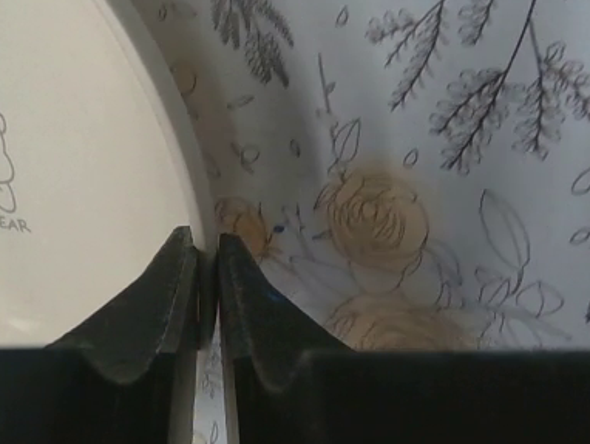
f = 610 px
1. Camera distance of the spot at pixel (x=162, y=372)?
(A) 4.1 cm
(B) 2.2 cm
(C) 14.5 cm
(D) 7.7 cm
(D)
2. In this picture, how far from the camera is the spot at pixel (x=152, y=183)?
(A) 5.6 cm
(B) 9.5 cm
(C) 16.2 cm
(C)
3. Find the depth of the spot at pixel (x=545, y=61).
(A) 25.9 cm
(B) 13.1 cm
(B)
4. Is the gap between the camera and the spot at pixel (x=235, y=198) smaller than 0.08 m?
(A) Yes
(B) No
(B)
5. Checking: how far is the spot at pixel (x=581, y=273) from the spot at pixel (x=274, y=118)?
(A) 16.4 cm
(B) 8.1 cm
(B)
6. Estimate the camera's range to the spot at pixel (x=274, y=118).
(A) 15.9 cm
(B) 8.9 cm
(A)
